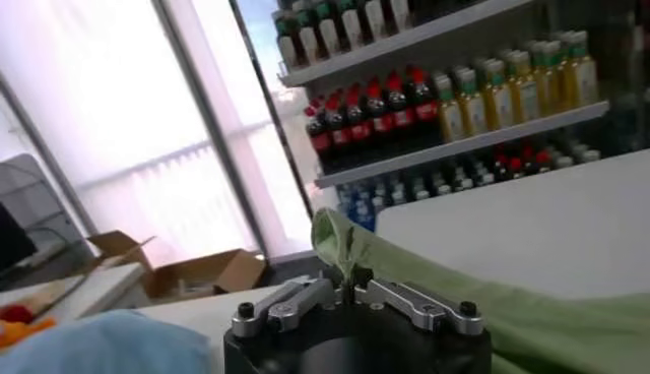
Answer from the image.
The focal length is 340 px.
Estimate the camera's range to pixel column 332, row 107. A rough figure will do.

about 1.1 metres

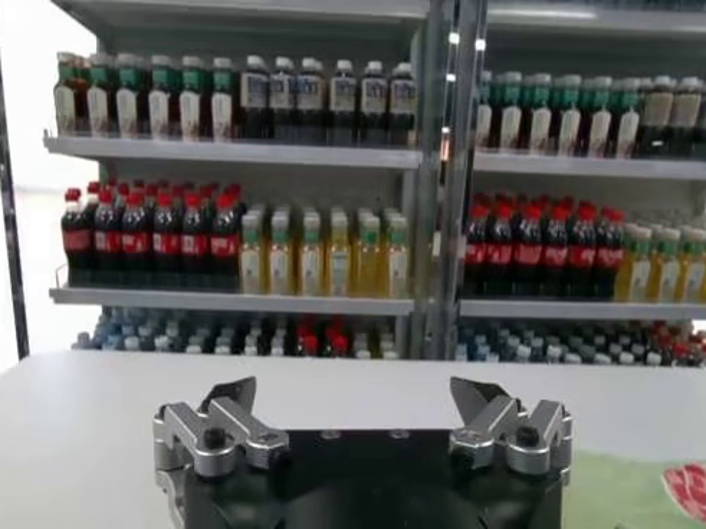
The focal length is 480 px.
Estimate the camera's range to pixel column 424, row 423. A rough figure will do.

about 0.5 metres

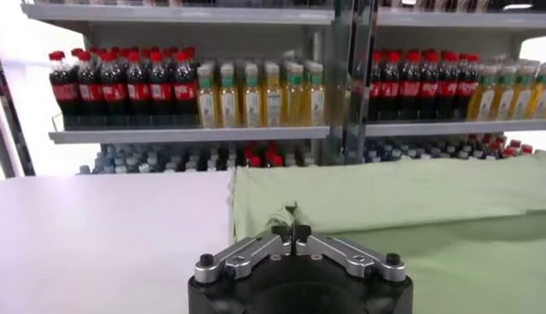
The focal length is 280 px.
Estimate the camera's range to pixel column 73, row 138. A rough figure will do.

about 0.9 metres

